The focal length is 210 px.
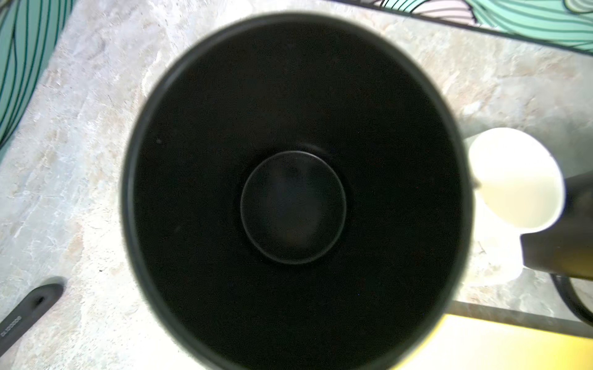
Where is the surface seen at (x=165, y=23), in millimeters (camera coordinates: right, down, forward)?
(-169, -207, 276)

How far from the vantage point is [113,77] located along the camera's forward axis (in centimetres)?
25.3

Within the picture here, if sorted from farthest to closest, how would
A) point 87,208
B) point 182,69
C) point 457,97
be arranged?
point 457,97, point 87,208, point 182,69

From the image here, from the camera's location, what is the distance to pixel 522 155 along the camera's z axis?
7.16 inches

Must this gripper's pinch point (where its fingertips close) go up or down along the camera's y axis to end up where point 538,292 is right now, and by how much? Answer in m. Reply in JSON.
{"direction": "down", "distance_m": 0.057}

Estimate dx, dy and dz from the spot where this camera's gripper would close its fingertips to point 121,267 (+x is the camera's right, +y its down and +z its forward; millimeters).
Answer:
(-171, 21, 114)

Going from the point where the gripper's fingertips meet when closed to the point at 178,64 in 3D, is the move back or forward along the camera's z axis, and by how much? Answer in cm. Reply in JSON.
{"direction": "back", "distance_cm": 3.7}

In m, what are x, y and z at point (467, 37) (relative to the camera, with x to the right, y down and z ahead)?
(0.263, -0.214, 0.312)

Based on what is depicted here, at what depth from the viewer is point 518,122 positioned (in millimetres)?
286

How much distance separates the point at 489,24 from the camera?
340mm

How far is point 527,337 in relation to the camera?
220mm

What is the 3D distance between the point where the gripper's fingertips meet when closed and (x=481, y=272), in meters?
0.26

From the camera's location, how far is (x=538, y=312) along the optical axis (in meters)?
0.23

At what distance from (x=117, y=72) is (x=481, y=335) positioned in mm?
498

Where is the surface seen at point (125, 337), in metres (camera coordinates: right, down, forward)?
(-0.158, 0.129, 0.196)

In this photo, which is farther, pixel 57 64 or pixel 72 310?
pixel 57 64

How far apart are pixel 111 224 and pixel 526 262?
0.41 metres

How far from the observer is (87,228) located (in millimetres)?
214

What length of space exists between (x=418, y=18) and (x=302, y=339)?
428mm

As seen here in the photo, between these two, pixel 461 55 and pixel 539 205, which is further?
pixel 461 55

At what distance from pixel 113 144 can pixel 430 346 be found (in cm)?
39.6

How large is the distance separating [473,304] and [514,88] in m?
0.29

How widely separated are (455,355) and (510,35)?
438 millimetres

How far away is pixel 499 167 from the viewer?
0.647ft

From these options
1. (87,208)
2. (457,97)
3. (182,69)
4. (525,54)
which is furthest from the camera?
(525,54)

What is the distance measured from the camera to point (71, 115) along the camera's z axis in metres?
0.24

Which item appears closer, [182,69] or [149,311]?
[182,69]
